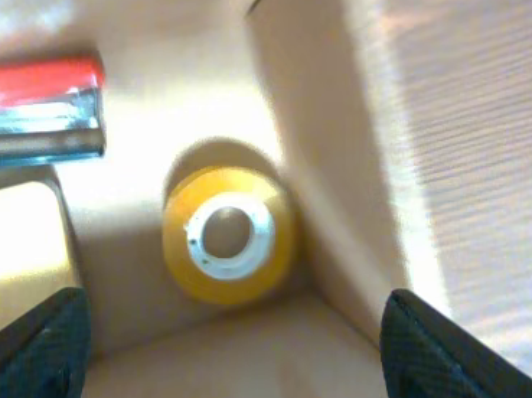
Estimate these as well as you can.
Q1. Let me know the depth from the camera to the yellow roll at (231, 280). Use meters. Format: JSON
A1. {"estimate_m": 0.193}

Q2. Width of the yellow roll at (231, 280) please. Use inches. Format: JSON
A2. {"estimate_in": 2.1}

